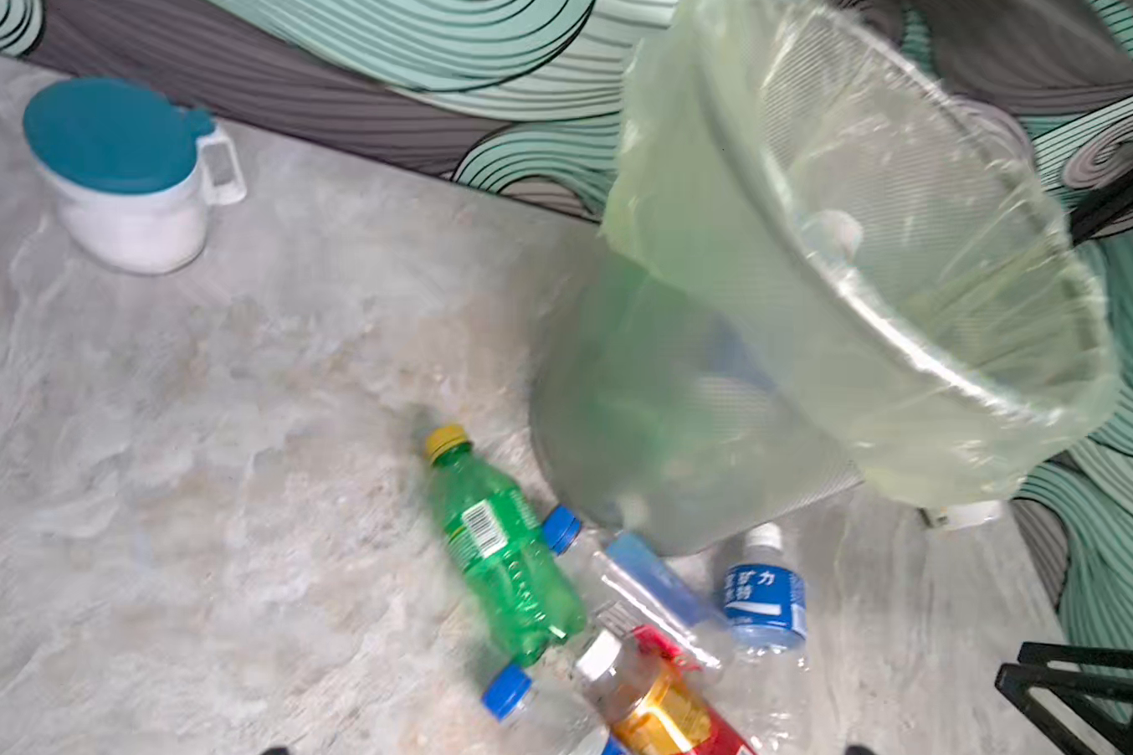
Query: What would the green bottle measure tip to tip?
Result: 0.154 m
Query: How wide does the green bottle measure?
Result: 0.057 m
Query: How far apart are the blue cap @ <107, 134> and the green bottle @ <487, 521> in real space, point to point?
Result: 0.317 m
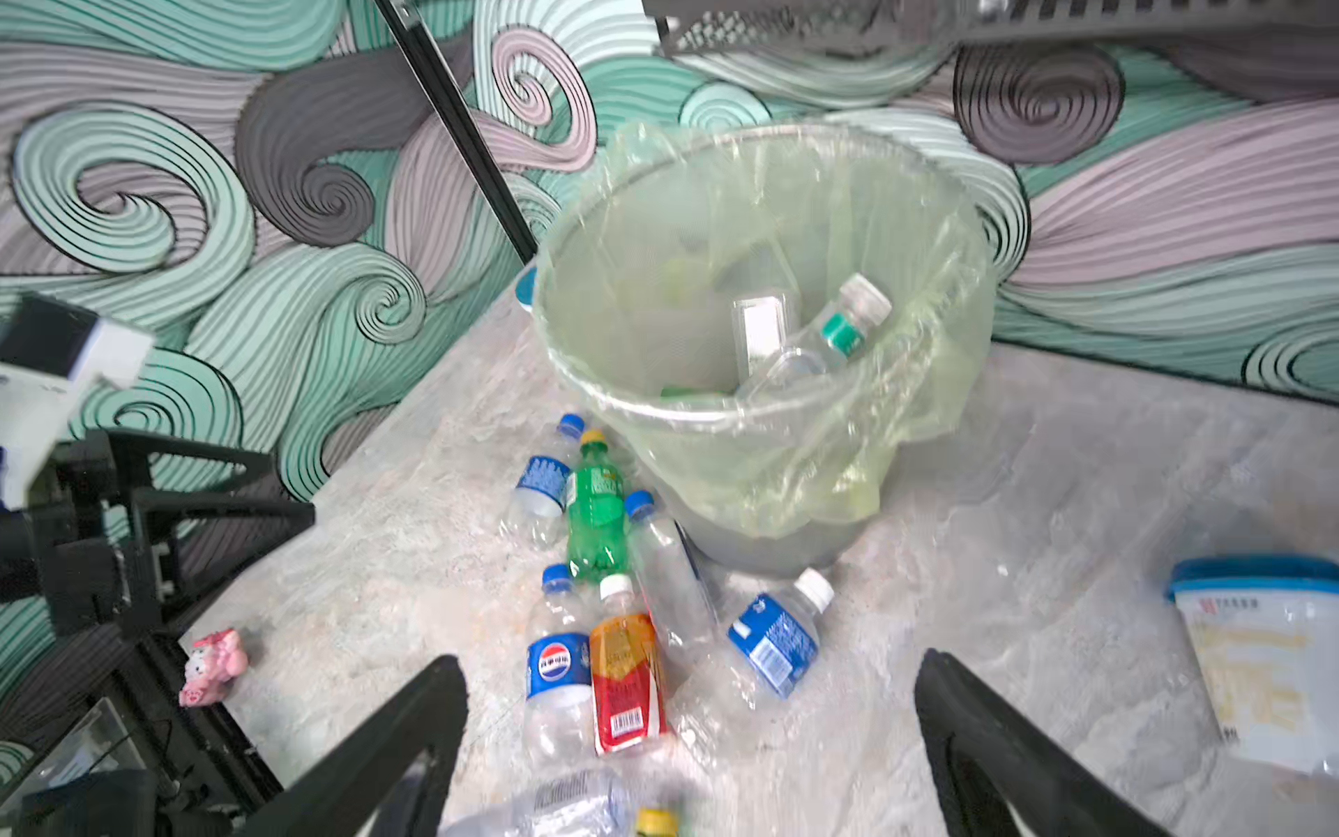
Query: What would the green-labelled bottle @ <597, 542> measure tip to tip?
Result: 0.159 m
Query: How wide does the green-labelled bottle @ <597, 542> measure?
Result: 0.055 m
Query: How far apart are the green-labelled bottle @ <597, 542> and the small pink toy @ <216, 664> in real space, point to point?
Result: 0.430 m
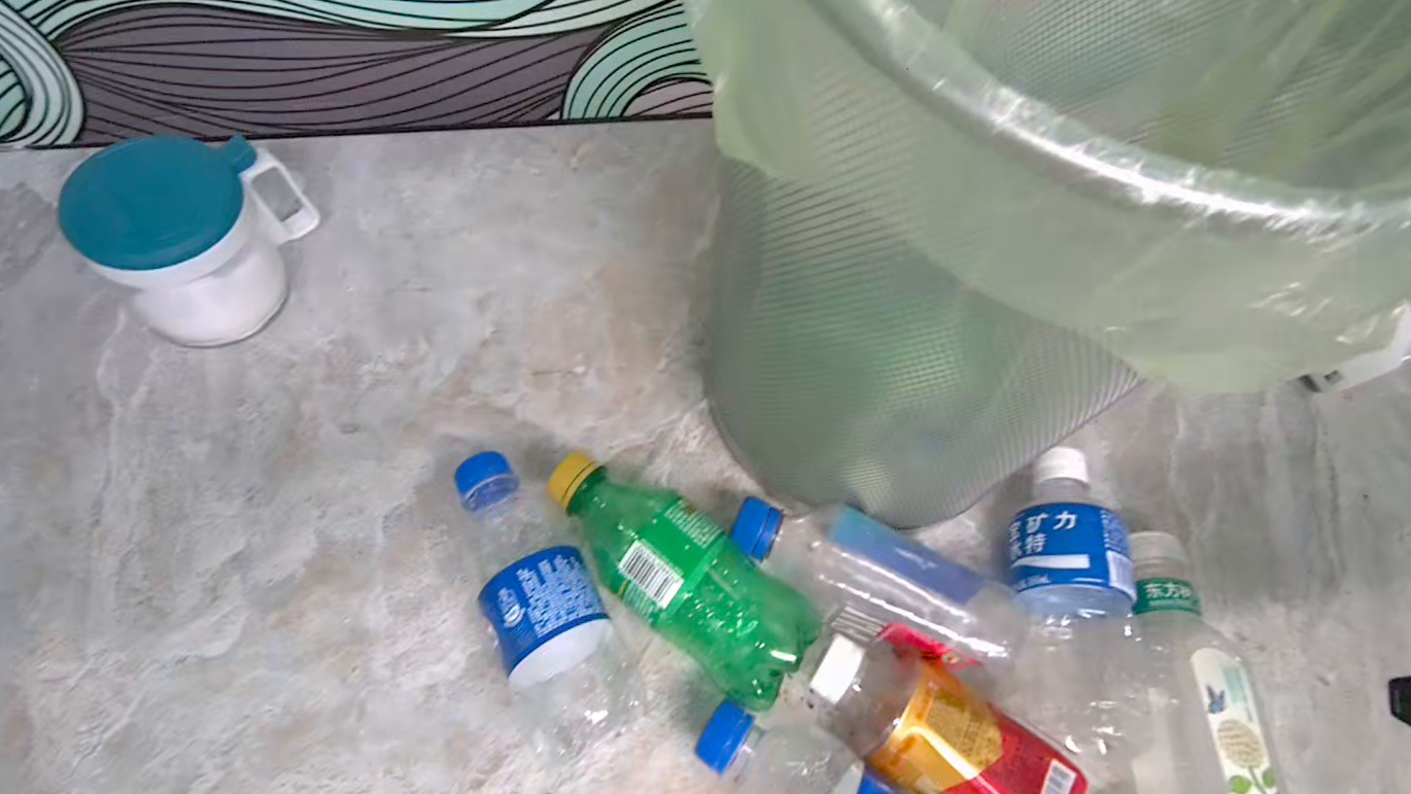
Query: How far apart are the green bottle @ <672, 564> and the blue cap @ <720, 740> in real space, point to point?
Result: 0.081 m
